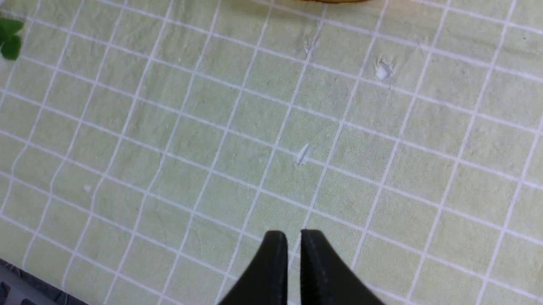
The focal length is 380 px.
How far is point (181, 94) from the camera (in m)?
0.361
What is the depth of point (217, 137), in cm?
35.2
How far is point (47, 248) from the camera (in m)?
0.369
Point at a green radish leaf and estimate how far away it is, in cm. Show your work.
Location: (10, 50)
Edge pixels: (7, 59), (14, 35)
Size in the image = sqrt((14 - 7)^2 + (59 - 35)^2) = 25 px
True size ≈ 2.7 cm
Distance from the camera = focal length * true size / size in the image = 380 * 2.7 / 25 = 41.0 cm
